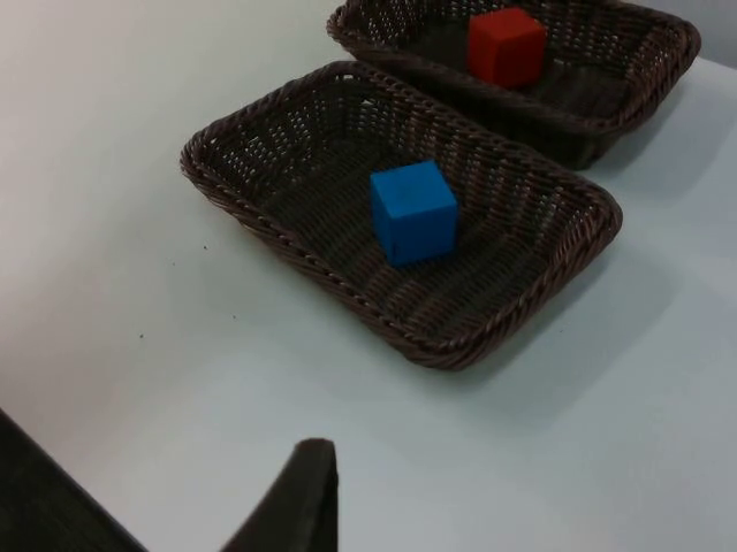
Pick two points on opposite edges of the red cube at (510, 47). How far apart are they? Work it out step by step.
True span ~ 6.6 cm
Opposite edges: (469, 46), (544, 49)
Apparent span = sqrt((544 - 469)**2 + (49 - 46)**2) = 75 px
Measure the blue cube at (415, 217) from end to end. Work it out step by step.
True span ~ 6.8 cm
Opposite edges: (404, 167), (425, 259)
Apparent span = sqrt((425 - 404)**2 + (259 - 167)**2) = 94 px
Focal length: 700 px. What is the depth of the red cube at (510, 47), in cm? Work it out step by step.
Distance from the camera = focal length * true span / apparent span = 700 * 6.6 / 75 = 61.6 cm
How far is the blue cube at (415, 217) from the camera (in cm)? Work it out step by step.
Distance from the camera = focal length * true span / apparent span = 700 * 6.8 / 94 = 50.6 cm
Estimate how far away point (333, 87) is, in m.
0.596
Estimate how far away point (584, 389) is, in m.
0.455
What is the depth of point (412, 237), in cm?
49.1
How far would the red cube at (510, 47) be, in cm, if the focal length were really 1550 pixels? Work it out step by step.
Distance from the camera = focal length * true span / apparent span = 1550 * 6.6 / 75 = 136.4 cm
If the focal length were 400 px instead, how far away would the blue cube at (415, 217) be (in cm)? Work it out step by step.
Distance from the camera = focal length * true span / apparent span = 400 * 6.8 / 94 = 28.9 cm
